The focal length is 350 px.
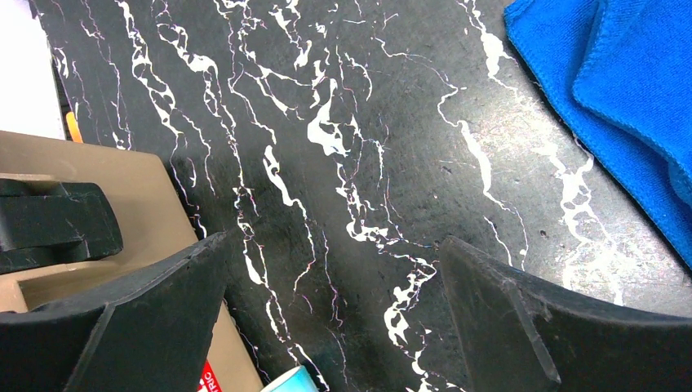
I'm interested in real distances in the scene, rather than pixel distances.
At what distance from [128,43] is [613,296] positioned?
44.7cm

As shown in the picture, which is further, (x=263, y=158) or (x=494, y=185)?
(x=263, y=158)

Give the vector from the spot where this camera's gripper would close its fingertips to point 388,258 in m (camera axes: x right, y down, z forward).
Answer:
(0.037, 0.024, 0.103)

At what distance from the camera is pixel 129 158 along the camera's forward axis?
0.945 ft

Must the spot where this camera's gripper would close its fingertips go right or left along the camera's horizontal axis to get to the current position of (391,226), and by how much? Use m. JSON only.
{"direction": "right", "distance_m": 0.039}

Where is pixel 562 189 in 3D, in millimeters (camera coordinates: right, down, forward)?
(133, -6, 209)

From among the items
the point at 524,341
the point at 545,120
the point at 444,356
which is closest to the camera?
the point at 524,341

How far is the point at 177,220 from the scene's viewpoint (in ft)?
0.971

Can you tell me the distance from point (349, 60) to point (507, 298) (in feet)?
0.700

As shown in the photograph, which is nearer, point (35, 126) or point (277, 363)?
point (277, 363)

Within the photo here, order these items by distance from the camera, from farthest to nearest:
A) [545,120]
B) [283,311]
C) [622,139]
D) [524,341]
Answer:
[283,311], [545,120], [622,139], [524,341]

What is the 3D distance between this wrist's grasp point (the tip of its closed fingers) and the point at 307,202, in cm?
12.9

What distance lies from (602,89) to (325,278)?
0.213m

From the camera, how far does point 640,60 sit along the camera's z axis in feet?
0.599

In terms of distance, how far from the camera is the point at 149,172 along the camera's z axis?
0.298 m

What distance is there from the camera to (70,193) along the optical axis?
202 mm

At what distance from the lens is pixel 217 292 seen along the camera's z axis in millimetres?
134

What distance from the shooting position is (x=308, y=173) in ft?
0.899

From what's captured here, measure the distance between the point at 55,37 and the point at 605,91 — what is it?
51.7cm

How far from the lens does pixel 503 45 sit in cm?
21.9

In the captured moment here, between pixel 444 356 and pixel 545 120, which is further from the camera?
pixel 444 356

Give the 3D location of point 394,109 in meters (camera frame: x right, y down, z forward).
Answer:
(0.038, -0.062, 0.246)

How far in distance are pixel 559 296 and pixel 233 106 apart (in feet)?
0.912

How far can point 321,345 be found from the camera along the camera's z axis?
27.5 centimetres

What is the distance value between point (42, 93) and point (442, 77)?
500 millimetres

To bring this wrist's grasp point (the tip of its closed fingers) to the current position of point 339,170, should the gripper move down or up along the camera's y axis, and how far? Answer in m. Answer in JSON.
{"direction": "up", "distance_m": 0.039}

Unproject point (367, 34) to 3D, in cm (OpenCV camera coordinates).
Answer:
(2.0, -11.8, 25.2)
